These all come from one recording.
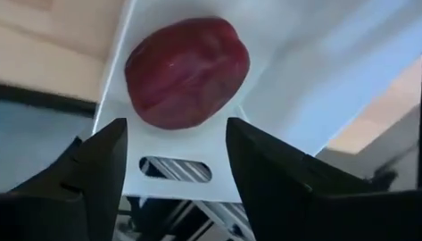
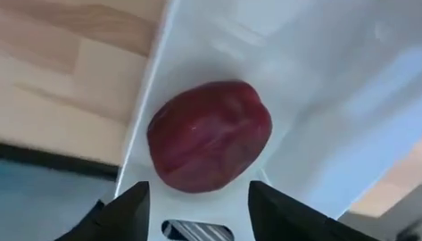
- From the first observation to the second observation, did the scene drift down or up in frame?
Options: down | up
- down
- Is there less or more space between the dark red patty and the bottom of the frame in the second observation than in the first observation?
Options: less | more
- less
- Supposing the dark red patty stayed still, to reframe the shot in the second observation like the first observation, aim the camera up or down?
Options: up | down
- down
